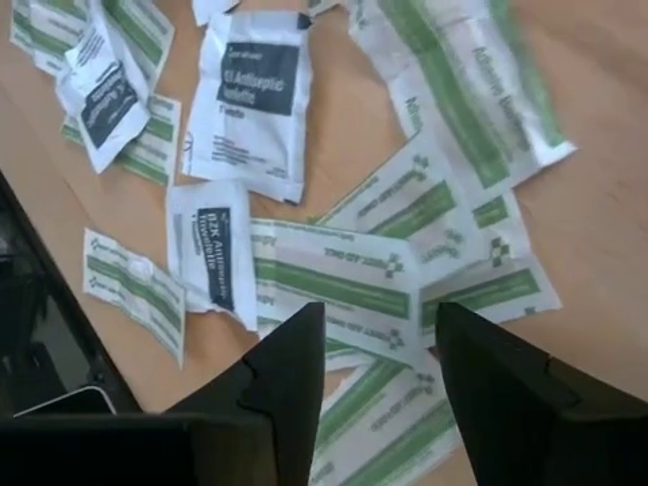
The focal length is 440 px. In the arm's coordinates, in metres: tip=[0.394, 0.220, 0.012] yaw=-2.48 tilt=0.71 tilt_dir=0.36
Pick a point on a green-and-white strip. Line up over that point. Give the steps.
Green-and-white strip: at (351, 286)
Spot straight below the gripper: (408, 305)
Gap right in the picture ≈ -0.018 m
Gap up in the picture ≈ 0.003 m
Picture right, in the arm's axes = (cos(yaw), sin(yaw)) = (cos(-2.48), sin(-2.48)) = (-0.789, -0.614)
Picture up, in the arm's axes = (-sin(yaw), cos(yaw)) = (0.614, -0.789)
Move = gap right * picture right + gap up * picture up = -0.018 * (-0.789, -0.614) + 0.003 * (0.614, -0.789) = (0.016, 0.009) m
Target = tip + move = (0.394, 0.220) + (0.016, 0.009) = (0.410, 0.229) m
Length of the move = sqrt(0.016^2 + 0.009^2) = 0.018 m
Lined up already (within 0.02 m)? 0.018 < 0.02, so yes
